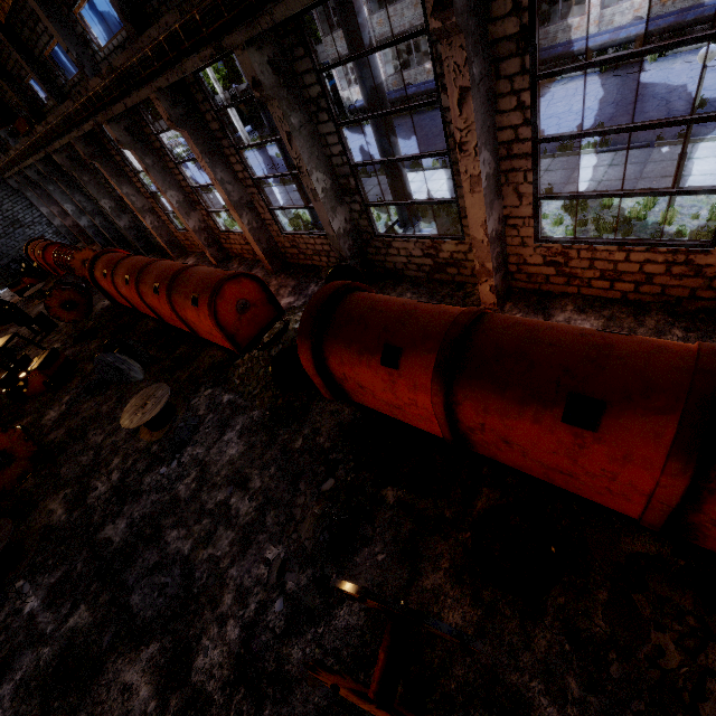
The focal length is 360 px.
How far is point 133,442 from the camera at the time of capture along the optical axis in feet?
34.1

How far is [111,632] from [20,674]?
193cm

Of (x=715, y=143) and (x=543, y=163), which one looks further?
(x=543, y=163)

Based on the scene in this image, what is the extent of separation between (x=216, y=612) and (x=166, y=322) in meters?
11.7

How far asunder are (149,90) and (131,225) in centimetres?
1410

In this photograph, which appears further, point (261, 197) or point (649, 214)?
point (261, 197)

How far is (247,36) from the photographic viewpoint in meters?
7.06

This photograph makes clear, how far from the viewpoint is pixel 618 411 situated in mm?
4277

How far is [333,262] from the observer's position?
504 inches

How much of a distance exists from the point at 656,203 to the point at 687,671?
10.9 meters

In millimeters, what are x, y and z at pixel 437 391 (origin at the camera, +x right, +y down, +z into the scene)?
(1297, 535, 5805)

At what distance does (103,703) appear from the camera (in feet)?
19.8

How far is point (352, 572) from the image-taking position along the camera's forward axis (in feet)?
19.6

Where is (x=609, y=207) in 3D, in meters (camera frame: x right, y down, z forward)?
(7.30, -4.37, 10.41)

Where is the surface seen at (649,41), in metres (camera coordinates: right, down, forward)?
(14.35, -15.56, 17.62)

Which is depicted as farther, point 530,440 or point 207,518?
point 207,518

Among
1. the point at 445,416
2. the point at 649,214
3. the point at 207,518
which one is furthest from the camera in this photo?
the point at 649,214

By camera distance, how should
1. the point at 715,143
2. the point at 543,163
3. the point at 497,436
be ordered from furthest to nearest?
the point at 543,163 > the point at 715,143 > the point at 497,436

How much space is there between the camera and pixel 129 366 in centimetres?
1235

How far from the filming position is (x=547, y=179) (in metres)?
12.8

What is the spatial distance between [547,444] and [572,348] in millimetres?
1365

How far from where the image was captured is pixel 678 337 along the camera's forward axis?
6.59m

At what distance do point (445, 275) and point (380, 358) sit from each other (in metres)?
4.76
